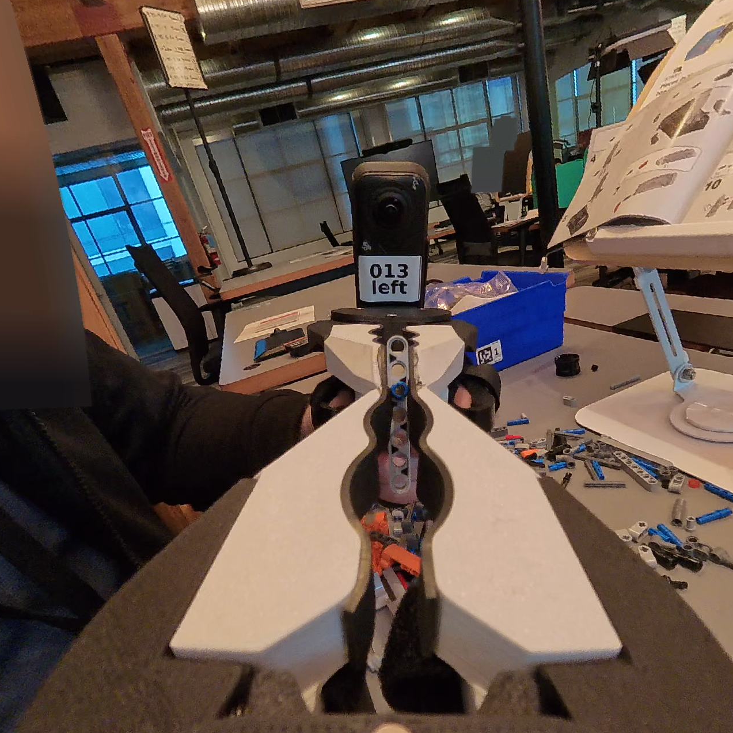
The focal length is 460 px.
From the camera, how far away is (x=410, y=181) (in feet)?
0.898

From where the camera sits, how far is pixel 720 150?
1.145ft

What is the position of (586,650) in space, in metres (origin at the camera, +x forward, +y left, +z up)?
(0.057, -0.030, -0.039)

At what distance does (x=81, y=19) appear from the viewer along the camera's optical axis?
4330 mm

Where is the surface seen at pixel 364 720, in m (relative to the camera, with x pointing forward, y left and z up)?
(0.047, 0.000, -0.040)

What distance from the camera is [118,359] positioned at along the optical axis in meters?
0.422

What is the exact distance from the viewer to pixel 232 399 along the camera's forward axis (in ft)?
1.414

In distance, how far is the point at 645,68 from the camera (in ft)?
6.265

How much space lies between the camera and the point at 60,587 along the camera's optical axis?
0.816 ft

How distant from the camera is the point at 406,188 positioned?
0.276 metres

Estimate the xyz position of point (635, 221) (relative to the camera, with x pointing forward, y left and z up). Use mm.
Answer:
(378, -217, 112)

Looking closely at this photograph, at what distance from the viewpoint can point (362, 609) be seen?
68 mm
